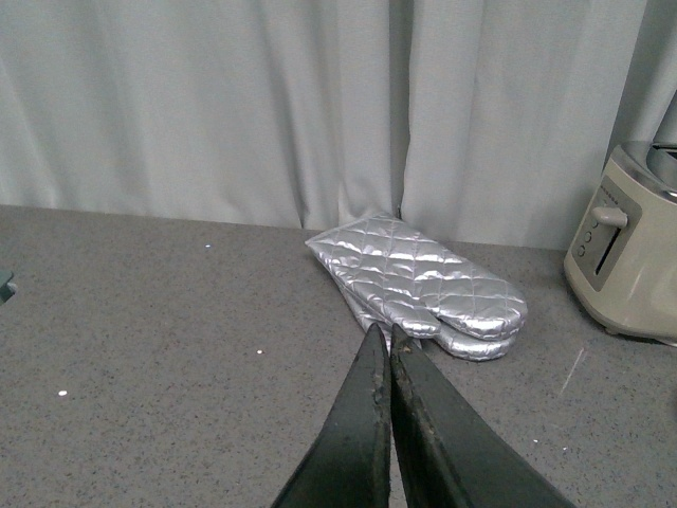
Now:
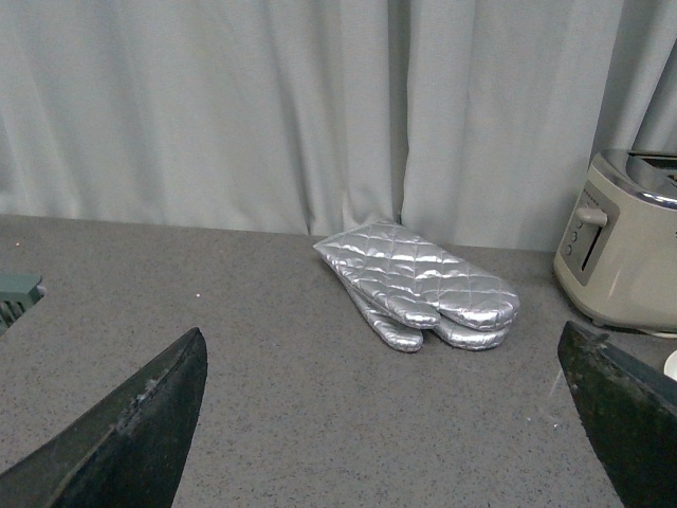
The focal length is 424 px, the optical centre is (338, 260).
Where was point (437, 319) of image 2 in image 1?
[437, 327]
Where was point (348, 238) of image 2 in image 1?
[343, 234]
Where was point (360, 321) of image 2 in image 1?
[353, 326]
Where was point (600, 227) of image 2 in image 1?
[618, 228]
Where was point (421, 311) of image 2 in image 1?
[420, 319]
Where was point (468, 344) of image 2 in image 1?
[470, 354]
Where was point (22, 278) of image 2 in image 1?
out of view
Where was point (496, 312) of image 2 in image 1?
[502, 321]
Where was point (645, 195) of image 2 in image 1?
[671, 194]
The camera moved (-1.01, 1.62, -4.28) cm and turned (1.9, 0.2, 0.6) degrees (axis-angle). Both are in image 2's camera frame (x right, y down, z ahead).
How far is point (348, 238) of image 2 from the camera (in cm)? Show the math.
Match in image 1: (343, 234)
Lens distortion: small
With the camera's turn undone = (343, 234) rotated by (-1.9, -0.2, -0.6) degrees = (341, 248)
Disparity in y = 248 − 238 = 10 px
Pixels from centre = 248 − 260 = -12 px
Depth = (focal length × move down − pixels from centre × move ahead) ÷ disparity = (424 × 1.62 − (-12) × (-4.28)) ÷ 10 = (686.88 − 51.36) ÷ 10 = 635.52 ÷ 10 = 63.6 cm
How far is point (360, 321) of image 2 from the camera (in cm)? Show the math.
Match in image 1: (353, 326)
Lens distortion: small
With the camera's turn undone = (353, 326) rotated by (-1.9, -0.2, -0.6) degrees = (352, 340)
Disparity in y = 340 − 321 = 19 px
Pixels from centre = 340 − 260 = 80 px
Depth = (focal length × move down − pixels from centre × move ahead) ÷ disparity = (424 × 1.62 − 80 × (-4.28)) ÷ 19 = (686.88 − (-342.4)) ÷ 19 = 1029.28 ÷ 19 = 54.2 cm
